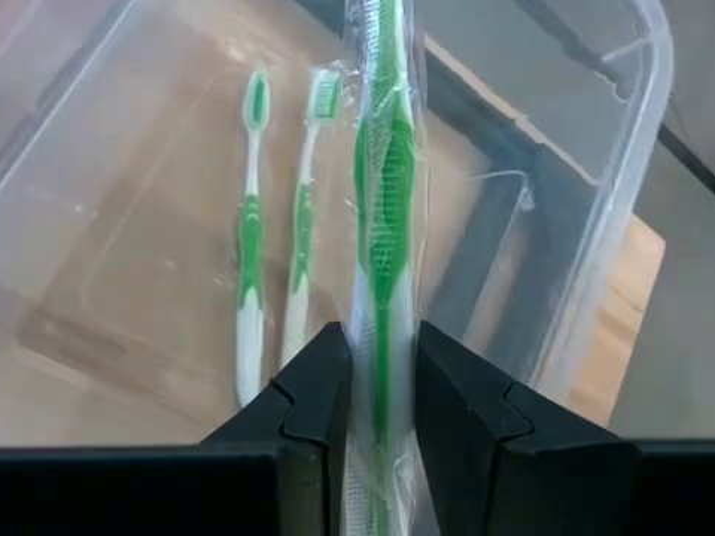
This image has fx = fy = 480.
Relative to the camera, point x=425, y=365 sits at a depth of 8.9 centimetres.
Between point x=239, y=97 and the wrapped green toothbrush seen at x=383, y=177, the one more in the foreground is the wrapped green toothbrush seen at x=383, y=177.
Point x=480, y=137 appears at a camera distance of 33.5 centimetres.
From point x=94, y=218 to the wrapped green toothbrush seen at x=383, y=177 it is 18.6 centimetres.
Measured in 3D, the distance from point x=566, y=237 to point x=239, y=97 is 25.1 centimetres.
